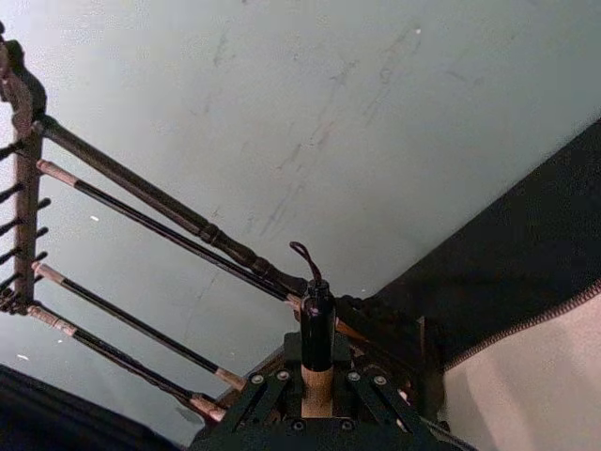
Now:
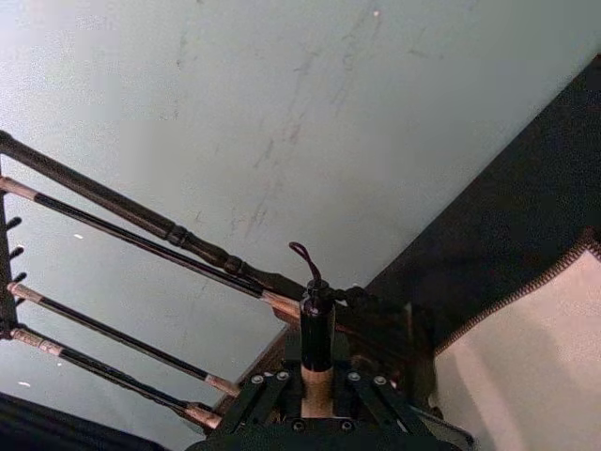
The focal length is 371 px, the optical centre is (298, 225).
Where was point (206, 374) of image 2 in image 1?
[216, 367]
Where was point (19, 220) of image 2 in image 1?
[49, 200]
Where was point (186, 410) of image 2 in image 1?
[190, 399]
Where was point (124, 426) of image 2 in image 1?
[116, 407]
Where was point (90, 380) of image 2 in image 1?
[88, 359]
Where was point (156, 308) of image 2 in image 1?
[163, 296]
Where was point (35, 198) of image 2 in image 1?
[75, 185]
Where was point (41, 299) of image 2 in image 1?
[64, 280]
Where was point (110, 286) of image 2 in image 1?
[120, 269]
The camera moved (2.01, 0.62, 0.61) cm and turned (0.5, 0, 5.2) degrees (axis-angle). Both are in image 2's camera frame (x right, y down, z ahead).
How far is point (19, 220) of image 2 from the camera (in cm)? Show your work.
Same point in image 1: (49, 200)
Lens distortion: small
Without the rotation = (49, 200) rotated by (-0.5, 0, -5.2) degrees = (48, 226)
Disparity in x = 48 - 19 = 29 px
Pixels from centre = 48 - 298 = -250 px
Depth = (focal length * move right - pixels from centre * move ahead) / disparity = (371 * 2.01 - (-250) * 0.61) / 29 = (745.71 - (-152.5)) / 29 = 898.21 / 29 = 31.0 cm
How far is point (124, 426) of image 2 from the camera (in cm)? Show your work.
Same point in image 1: (116, 407)
Lens distortion: small
Without the rotation = (116, 407) rotated by (-0.5, 0, -5.2) degrees = (133, 427)
Disparity in x = 133 - 124 = 9 px, too small to triangulate
Depth ~ 91.7 cm
